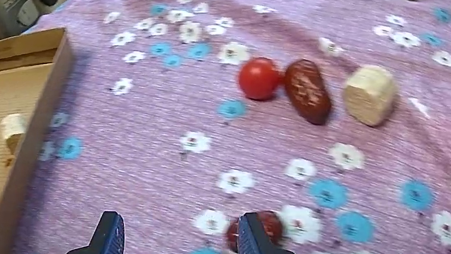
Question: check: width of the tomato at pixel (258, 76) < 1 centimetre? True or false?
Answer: false

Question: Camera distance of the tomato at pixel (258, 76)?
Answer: around 23.1 centimetres

